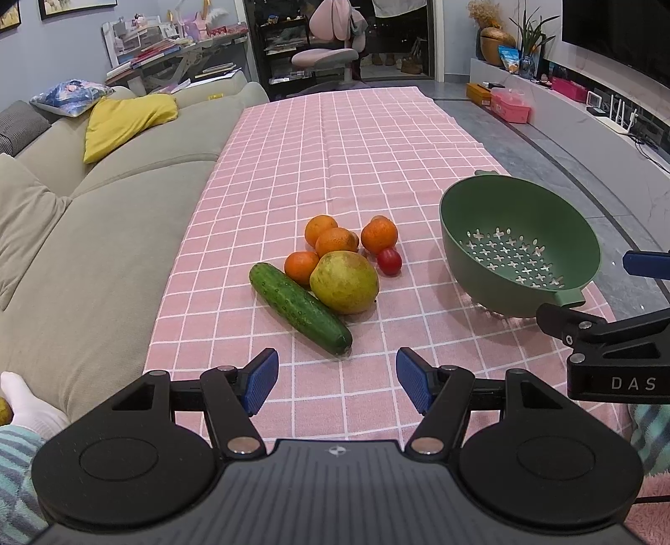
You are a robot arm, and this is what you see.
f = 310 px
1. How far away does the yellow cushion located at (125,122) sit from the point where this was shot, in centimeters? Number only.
90.1
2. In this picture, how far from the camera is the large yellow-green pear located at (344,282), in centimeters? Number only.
28.7
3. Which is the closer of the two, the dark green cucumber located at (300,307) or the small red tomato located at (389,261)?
dark green cucumber
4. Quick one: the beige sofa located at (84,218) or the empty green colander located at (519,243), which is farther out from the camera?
beige sofa
